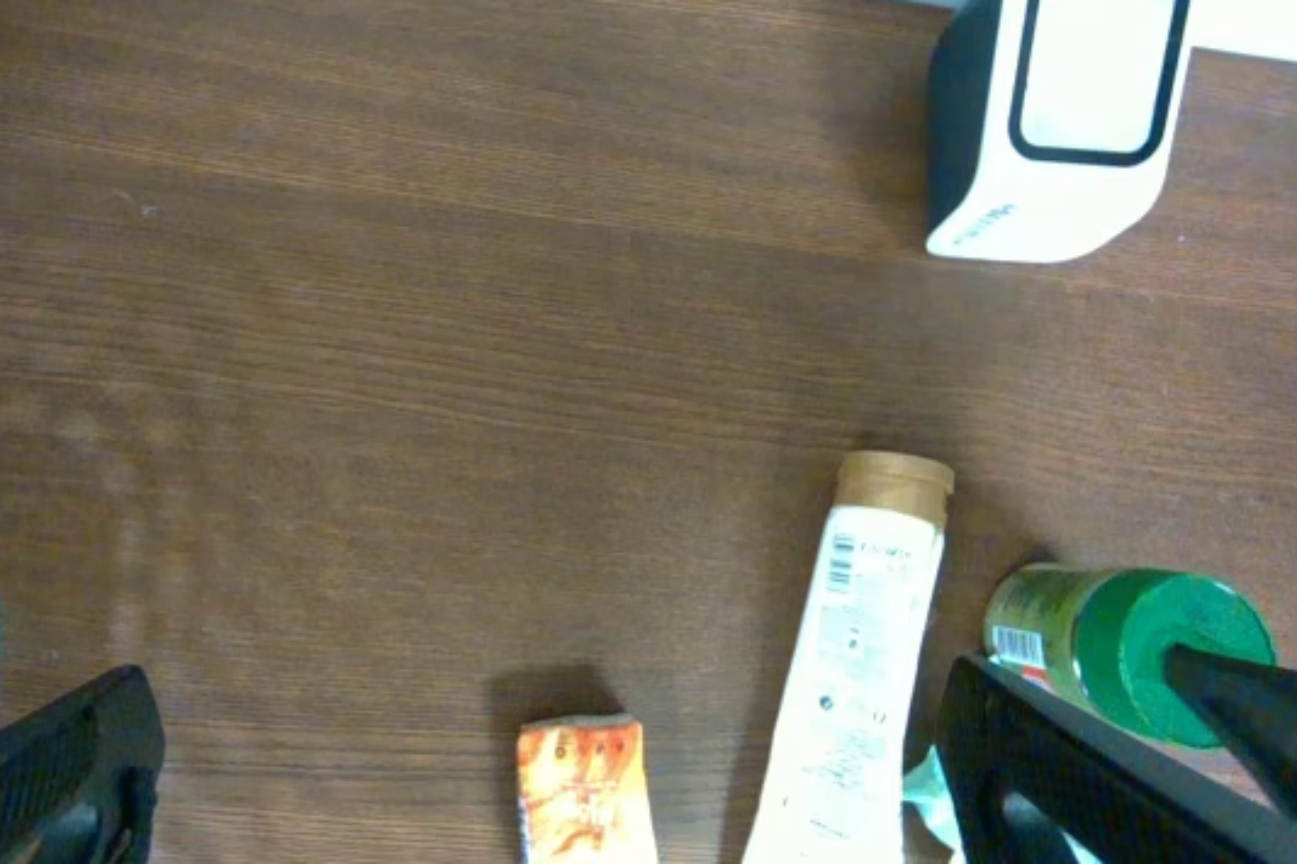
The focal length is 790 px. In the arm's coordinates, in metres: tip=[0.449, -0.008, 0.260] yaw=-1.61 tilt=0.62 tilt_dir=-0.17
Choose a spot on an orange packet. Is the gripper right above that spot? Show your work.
Orange packet: at (587, 826)
Going straight down, the gripper lands at: (493, 596)
Gap right in the picture: about 0.041 m
Gap up in the picture: about -0.091 m
Picture right, in the arm's axes = (cos(yaw), sin(yaw)) = (cos(-1.61), sin(-1.61)) = (-0.039, -0.999)
Picture up, in the arm's axes = (-sin(yaw), cos(yaw)) = (0.999, -0.039)
Move = gap right * picture right + gap up * picture up = 0.041 * (-0.039, -0.999) + (-0.091) * (0.999, -0.039) = (-0.093, -0.037) m
Goal = tip + move = (0.449, -0.008) + (-0.093, -0.037) = (0.356, -0.045) m
Distance to move = sqrt((-0.093)^2 + (-0.037)^2) = 0.100 m
Lined up (within 0.02 m)? 0.100 >= 0.02, so no
